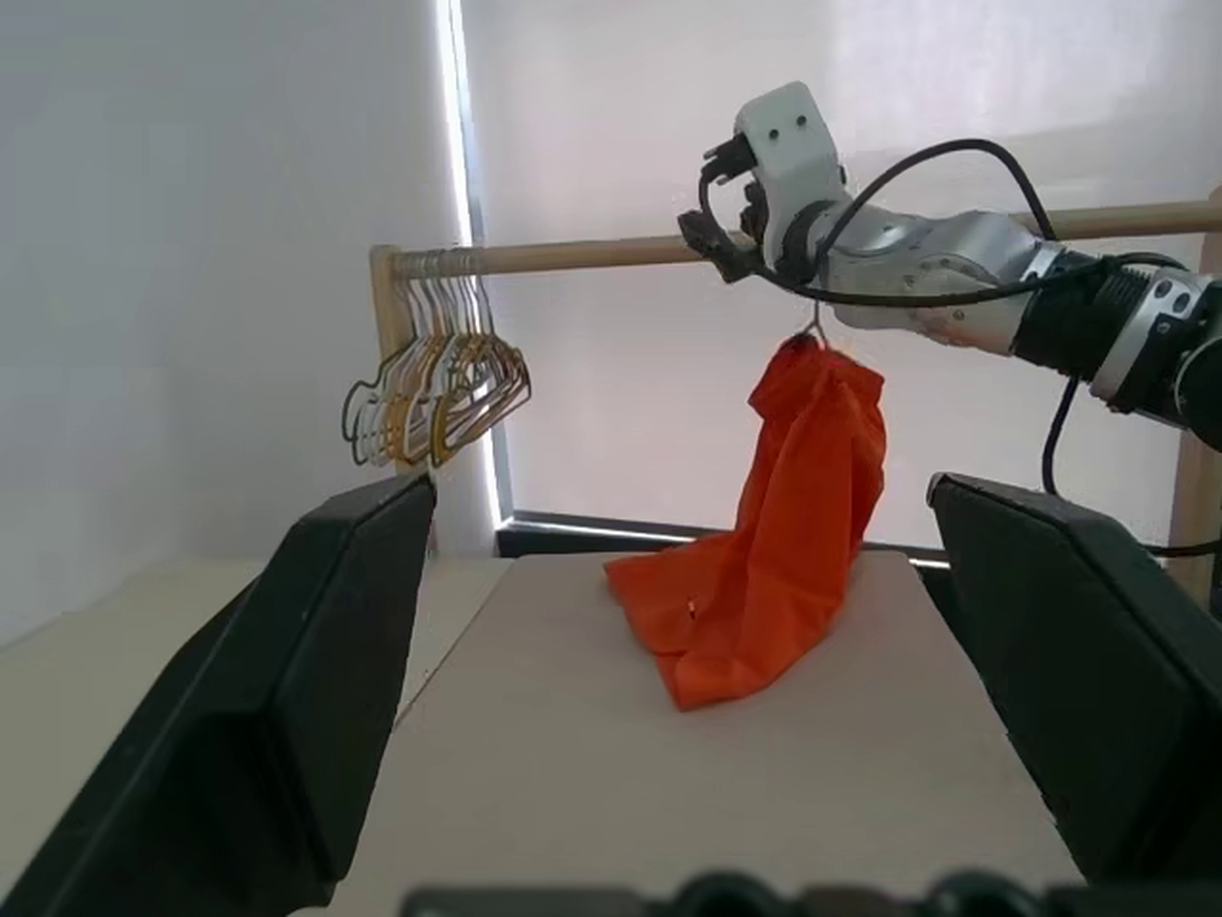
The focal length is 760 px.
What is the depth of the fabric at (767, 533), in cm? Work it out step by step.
Actual size: about 28.3 cm
Edge pixels: (660, 669), (879, 394)
Size in pixels = sqrt((879 - 660)^2 + (669 - 394)^2) = 352 px
Depth = focal length * actual size / size in pixels = 760 * 28.3 / 352 = 61.1 cm
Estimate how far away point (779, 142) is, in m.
0.405
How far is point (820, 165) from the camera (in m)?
0.409
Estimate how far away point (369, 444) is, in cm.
70.0
